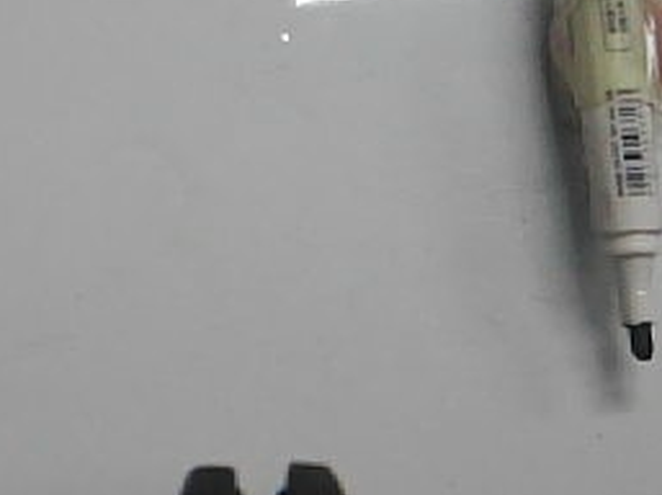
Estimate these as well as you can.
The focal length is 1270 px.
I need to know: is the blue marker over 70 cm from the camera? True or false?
Not in this picture.
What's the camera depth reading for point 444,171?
30.2 cm.
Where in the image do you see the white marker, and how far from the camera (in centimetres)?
609,55, 28.3 cm
